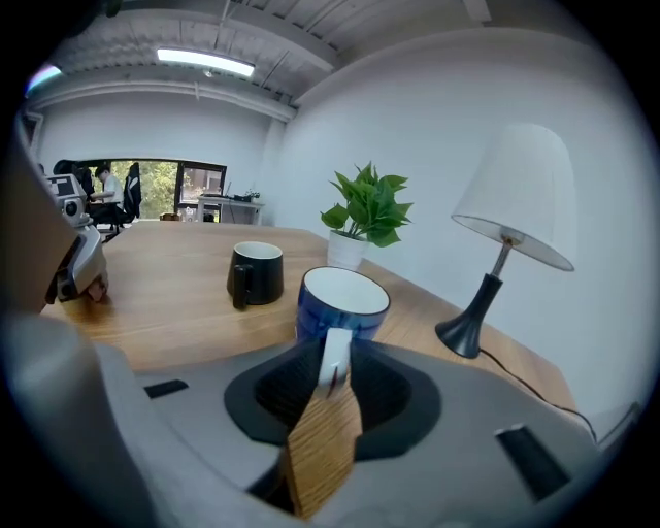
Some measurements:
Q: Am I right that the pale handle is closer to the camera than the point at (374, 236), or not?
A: yes
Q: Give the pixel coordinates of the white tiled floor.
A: can't see any white tiled floor
